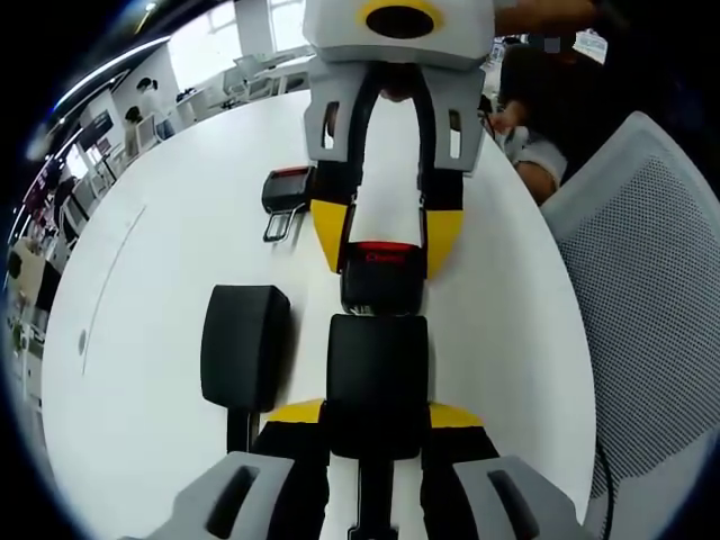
Give me the range from the camera to the point at (362, 205).
A. 21.0 centimeters
B. 7.3 centimeters
C. 12.4 centimeters
A. 21.0 centimeters
In this picture, how far from the camera is the point at (442, 350)?
A. 14.7 centimeters
B. 29.6 centimeters
C. 7.3 centimeters
A. 14.7 centimeters
What's the camera's distance to the point at (461, 401)?
A. 2.9 centimeters
B. 8.0 centimeters
C. 4.8 centimeters
D. 13.1 centimeters
D. 13.1 centimeters
Find the real distance, not the image one, between the point at (442, 350) and the point at (461, 401).
A. 3.6 centimeters
B. 28.0 centimeters
C. 14.2 centimeters
D. 7.2 centimeters
A. 3.6 centimeters
which one is more distant the point at (547, 289) or the point at (359, 354)
A. the point at (547, 289)
B. the point at (359, 354)
A. the point at (547, 289)
Estimate depth: the point at (465, 190).
A. 22.1 centimeters
B. 11.4 centimeters
C. 43.0 centimeters
A. 22.1 centimeters
